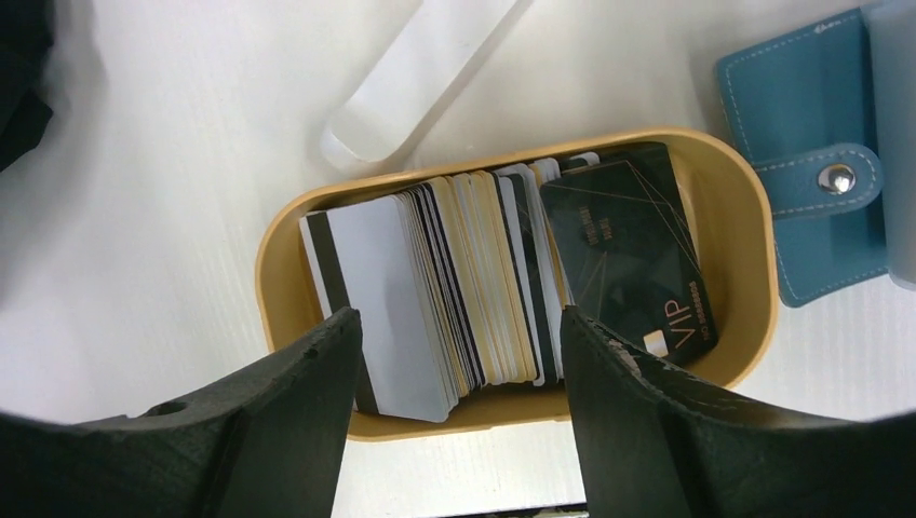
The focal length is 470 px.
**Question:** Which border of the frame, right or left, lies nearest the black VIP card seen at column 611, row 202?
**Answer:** Right

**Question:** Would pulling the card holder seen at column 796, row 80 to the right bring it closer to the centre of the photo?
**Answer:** No

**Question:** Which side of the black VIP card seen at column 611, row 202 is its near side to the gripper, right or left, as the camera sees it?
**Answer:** Left

